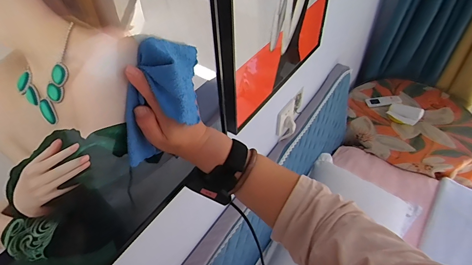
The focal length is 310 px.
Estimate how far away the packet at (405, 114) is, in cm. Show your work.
Edge pixels: (387, 110), (421, 118)
Physical size ≈ 15.8 cm
Size in the image = √((421 − 387)² + (118 − 110)²) = 35 px
Depth = focal length × physical size ÷ size in the image = 310 × 15.8 ÷ 35 = 139.9 cm
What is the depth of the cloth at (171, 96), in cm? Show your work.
Edge pixels: (150, 36), (155, 155)
Physical size ≈ 13.8 cm
Size in the image = √((155 − 150)² + (155 − 36)²) = 119 px
Depth = focal length × physical size ÷ size in the image = 310 × 13.8 ÷ 119 = 35.9 cm
